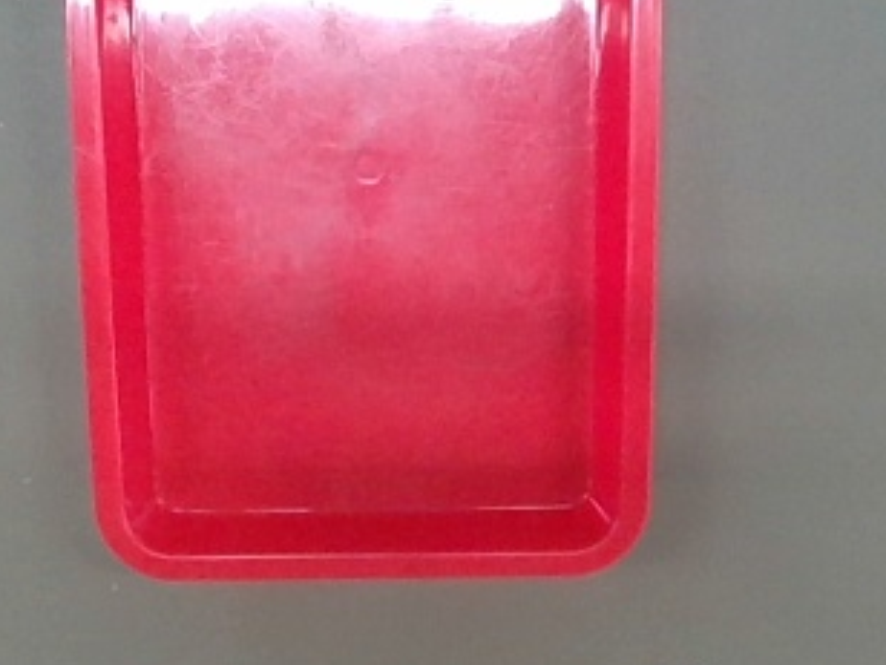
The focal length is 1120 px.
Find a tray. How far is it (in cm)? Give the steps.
Location: (363, 79)
Edge pixels: (81, 215), (654, 215)
Size in pixels = 654 - 81 = 573 px
True size ≈ 26.5 cm
Depth = focal length × true size / size in pixels = 1120 × 26.5 / 573 = 51.8 cm
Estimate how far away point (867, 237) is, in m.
0.54
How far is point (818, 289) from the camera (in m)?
0.55
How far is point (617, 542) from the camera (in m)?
0.54
